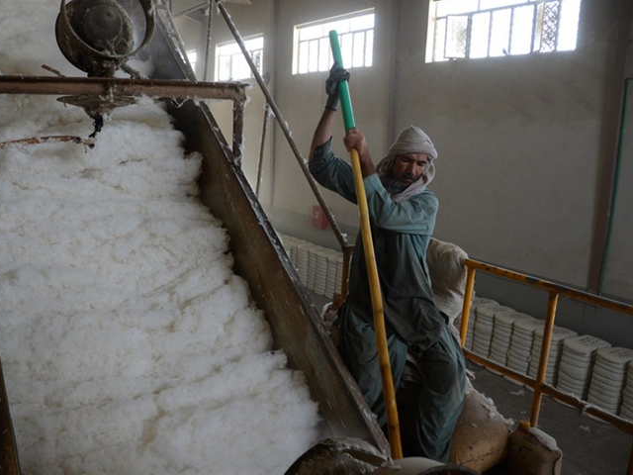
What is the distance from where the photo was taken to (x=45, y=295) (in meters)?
2.58

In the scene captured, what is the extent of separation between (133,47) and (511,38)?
6268mm

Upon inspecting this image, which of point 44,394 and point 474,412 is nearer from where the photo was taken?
point 44,394

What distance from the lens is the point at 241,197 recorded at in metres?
3.12

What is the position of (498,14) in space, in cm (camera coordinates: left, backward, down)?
(-263, -783, -323)

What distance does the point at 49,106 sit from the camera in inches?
133

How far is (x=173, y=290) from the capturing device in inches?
113

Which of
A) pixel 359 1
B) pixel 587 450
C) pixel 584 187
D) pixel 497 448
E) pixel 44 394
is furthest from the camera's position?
pixel 359 1

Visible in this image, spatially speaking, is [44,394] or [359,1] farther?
[359,1]

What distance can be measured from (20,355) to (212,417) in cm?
90

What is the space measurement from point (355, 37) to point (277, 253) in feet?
28.8

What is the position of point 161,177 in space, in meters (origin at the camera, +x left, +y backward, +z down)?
(0.99, -3.35, -0.38)

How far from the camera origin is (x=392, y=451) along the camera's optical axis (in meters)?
2.63

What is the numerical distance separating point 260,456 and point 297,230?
10.3 m

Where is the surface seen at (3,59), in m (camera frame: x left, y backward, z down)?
(2.11, -3.46, -1.20)

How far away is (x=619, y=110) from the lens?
22.2 feet

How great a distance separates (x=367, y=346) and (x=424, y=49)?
7417mm

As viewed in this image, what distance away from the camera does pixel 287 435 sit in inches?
96.0

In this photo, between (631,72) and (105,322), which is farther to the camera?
(631,72)

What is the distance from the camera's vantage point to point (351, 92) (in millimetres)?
10825

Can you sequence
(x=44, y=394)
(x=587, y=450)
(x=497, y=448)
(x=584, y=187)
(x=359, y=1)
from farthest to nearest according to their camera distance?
(x=359, y=1)
(x=584, y=187)
(x=587, y=450)
(x=497, y=448)
(x=44, y=394)

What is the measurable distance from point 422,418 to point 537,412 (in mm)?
1035

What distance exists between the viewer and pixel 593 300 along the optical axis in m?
3.11
